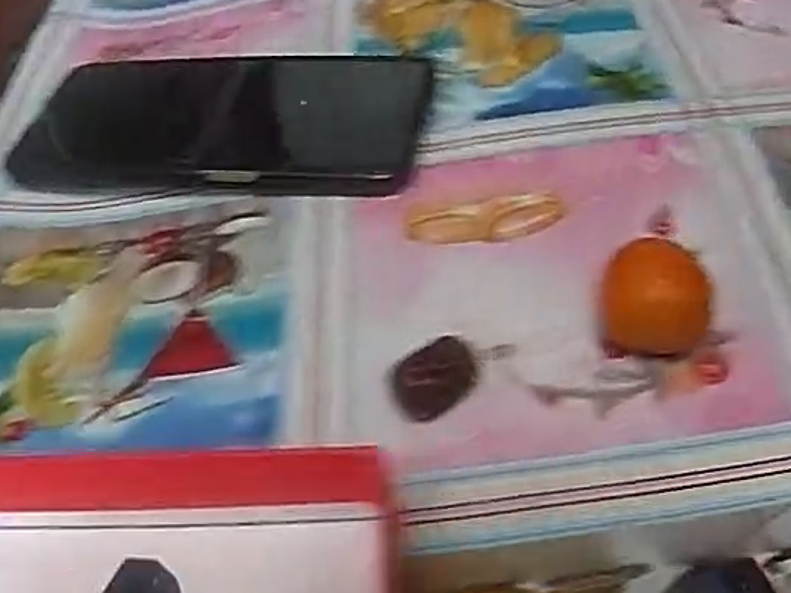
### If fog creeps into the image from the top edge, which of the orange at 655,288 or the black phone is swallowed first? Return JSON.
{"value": "the black phone"}

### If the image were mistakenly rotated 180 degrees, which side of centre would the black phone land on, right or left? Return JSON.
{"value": "right"}

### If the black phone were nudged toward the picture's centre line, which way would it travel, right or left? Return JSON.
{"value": "right"}

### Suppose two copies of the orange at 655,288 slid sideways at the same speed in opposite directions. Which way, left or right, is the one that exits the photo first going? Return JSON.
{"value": "right"}

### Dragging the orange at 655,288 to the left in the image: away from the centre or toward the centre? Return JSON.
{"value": "toward the centre"}

